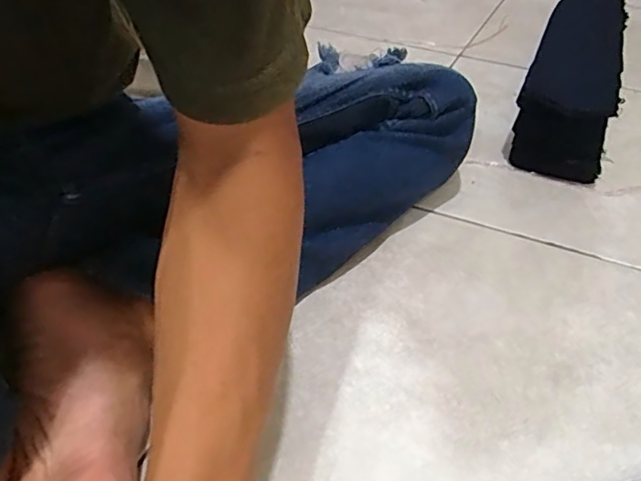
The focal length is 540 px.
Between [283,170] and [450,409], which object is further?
[450,409]

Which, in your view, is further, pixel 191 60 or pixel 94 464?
pixel 94 464

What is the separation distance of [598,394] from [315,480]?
0.699ft

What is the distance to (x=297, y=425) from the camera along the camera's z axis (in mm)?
385

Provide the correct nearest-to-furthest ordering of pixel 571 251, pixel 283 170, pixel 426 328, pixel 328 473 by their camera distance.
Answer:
pixel 283 170
pixel 328 473
pixel 426 328
pixel 571 251

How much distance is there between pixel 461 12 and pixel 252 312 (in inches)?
36.58

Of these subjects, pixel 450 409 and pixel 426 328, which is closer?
pixel 450 409

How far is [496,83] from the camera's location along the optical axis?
78.0 cm

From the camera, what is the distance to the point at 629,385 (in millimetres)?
386

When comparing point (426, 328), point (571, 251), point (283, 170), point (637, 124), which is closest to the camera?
point (283, 170)

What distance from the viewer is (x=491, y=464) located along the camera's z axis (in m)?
0.35

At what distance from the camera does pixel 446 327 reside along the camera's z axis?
445mm

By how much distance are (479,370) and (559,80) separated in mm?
382

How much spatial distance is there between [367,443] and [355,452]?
0.033 ft

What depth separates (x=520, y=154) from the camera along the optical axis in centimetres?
60.1

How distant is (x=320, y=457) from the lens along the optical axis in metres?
0.36

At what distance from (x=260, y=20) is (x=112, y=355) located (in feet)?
0.77

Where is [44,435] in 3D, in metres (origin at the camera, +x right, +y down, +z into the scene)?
(-0.161, 0.115, 0.348)

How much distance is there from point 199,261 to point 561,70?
0.52 meters

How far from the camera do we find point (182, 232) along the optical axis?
11.73 inches

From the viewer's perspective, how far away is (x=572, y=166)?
0.58m

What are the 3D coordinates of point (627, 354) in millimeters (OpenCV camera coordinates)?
(245, 91, 409)

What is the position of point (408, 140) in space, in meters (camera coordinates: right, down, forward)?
(0.082, -0.092, 0.489)
